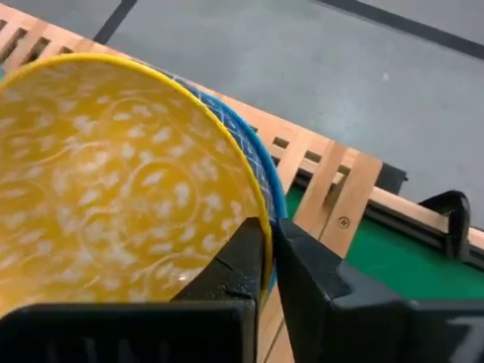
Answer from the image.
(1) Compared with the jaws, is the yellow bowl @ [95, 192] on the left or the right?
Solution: Left, that's it.
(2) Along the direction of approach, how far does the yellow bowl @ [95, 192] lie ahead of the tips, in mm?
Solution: Still 30 millimetres.
